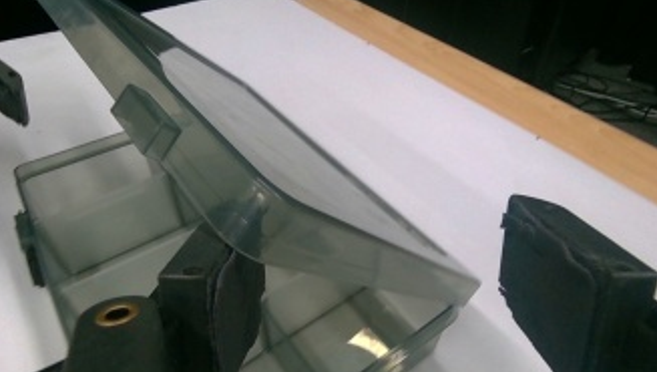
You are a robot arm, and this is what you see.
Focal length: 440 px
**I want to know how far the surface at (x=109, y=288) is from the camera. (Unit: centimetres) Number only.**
18.7

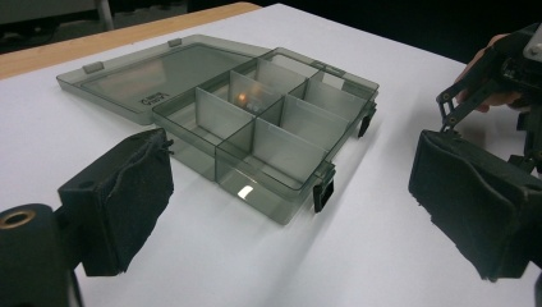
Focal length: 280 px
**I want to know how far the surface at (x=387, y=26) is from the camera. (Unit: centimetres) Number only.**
67.1

